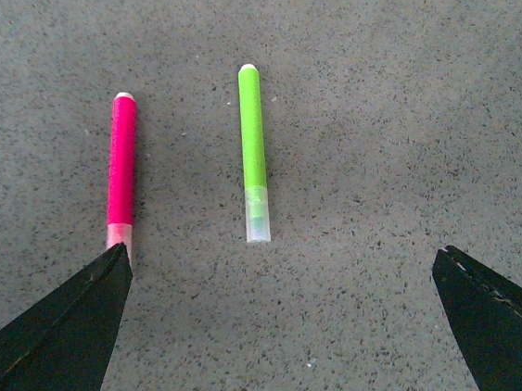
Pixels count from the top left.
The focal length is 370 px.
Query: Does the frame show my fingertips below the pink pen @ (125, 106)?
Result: yes
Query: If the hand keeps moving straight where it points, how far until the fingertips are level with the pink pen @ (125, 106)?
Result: 17.3 centimetres
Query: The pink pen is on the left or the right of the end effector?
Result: left
